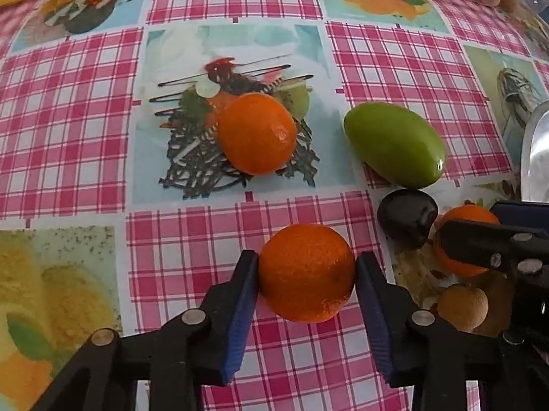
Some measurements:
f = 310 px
Rotate the picture 270 degrees clockwise. Does the green fruit at <390, 137> end up below or above the larger orange at <305, 262>?
above

After mirroring the image top-to-bottom, which would appear higher, the green fruit at <390, 137> or the larger orange at <305, 262>?
the larger orange

In a top-to-bottom list of what's in the photo, would the green fruit at <390, 137> be placed ahead of the larger orange at <305, 262>?
yes

Sharing only one half of the picture, left or right, which half would mostly show the green fruit at <390, 137>?
right

